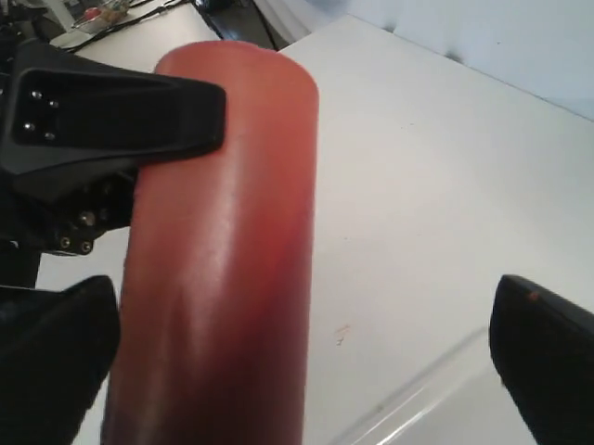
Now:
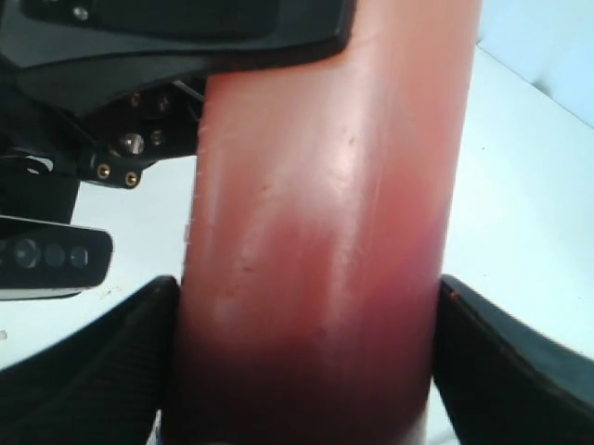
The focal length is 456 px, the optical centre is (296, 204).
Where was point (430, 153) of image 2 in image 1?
[239, 144]
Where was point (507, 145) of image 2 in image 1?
[431, 115]
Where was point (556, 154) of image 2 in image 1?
[474, 113]
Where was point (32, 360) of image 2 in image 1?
on the gripper
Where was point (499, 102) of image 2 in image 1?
[419, 79]
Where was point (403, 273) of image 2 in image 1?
[239, 230]
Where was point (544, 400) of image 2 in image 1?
on the gripper
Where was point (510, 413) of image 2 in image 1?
on the gripper
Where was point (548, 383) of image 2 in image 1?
on the gripper
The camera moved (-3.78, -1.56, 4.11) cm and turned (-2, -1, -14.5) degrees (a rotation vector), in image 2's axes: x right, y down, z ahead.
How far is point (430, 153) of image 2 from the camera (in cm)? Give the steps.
Match in image 1: (239, 144)
Lens distortion: small
Corrected for the turn = (239, 144) rotated by (2, 1, 14.5) degrees = (266, 117)
Disparity in x = 266 - 430 = -164 px
Pixels from centre = 266 - 296 = -30 px
Depth = (focal length * move right - pixels from centre * move ahead) / disparity = (456 * (-3.78) - (-30) * 4.11) / (-164) = (-1723.68 - (-123.3)) / (-164) = -1600.38 / (-164) = 9.8 cm
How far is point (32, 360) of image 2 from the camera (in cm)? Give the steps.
Match in image 1: it moves with the camera, so can't triangulate
Depth by eye: about 7.6 cm
